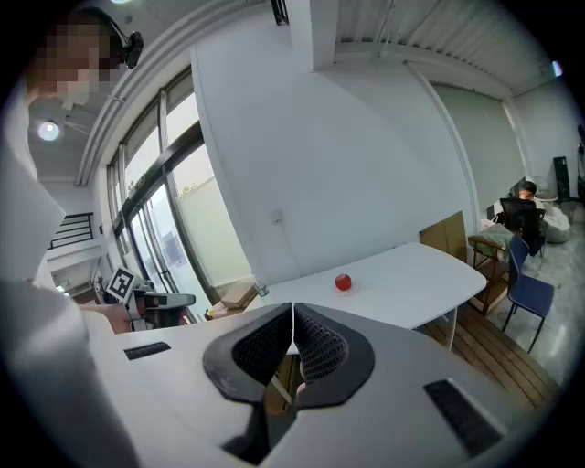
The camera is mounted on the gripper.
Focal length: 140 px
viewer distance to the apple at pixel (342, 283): 59.1 cm
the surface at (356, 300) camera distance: 51.1 cm
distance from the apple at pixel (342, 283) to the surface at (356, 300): 10.1 cm
